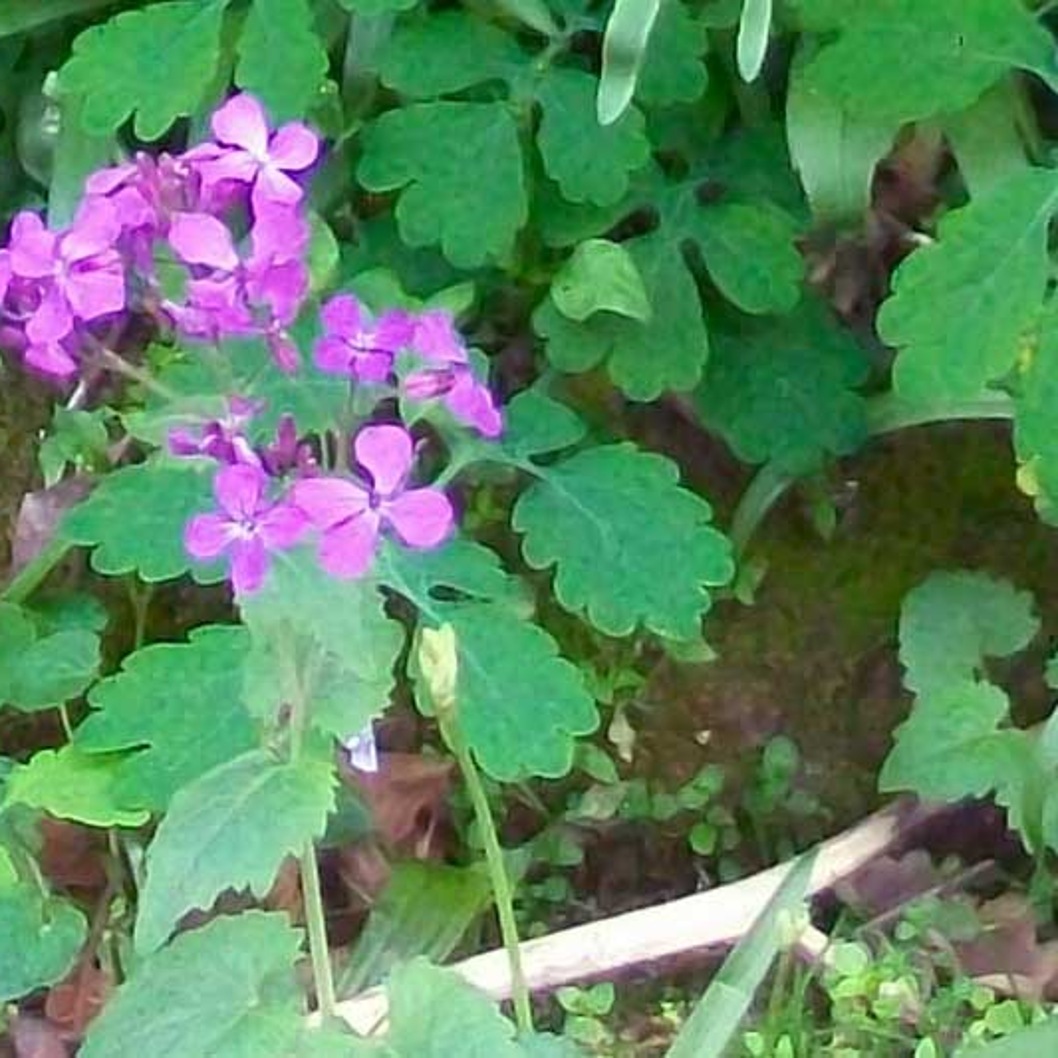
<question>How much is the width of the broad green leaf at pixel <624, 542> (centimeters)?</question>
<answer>3.7</answer>
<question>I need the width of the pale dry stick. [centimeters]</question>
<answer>1.1</answer>
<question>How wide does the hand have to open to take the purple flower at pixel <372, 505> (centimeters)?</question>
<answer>2.1</answer>
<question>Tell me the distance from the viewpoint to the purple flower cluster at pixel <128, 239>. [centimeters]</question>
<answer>68.3</answer>
